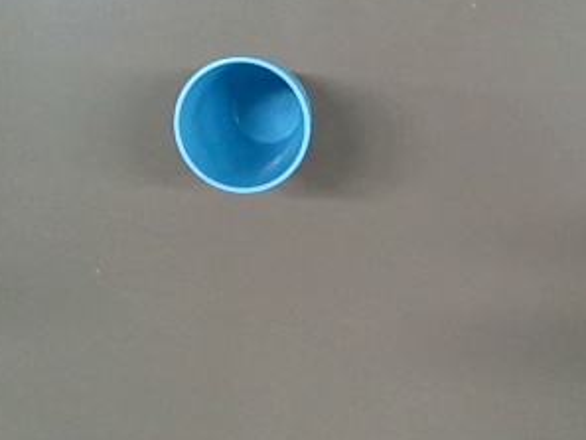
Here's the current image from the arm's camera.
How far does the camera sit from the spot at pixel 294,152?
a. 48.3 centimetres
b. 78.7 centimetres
a. 48.3 centimetres
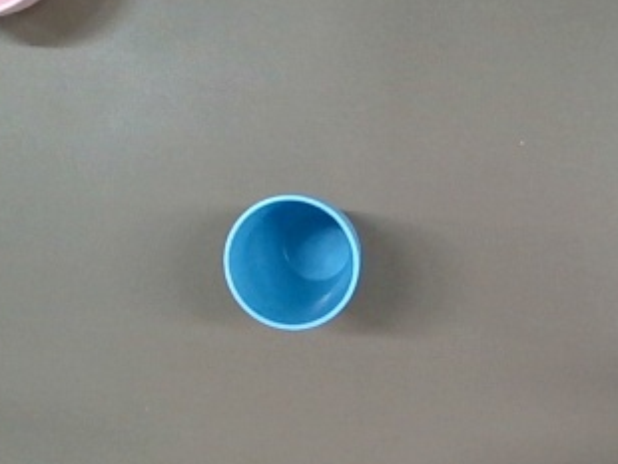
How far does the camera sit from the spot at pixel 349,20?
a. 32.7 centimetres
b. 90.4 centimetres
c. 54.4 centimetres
c. 54.4 centimetres
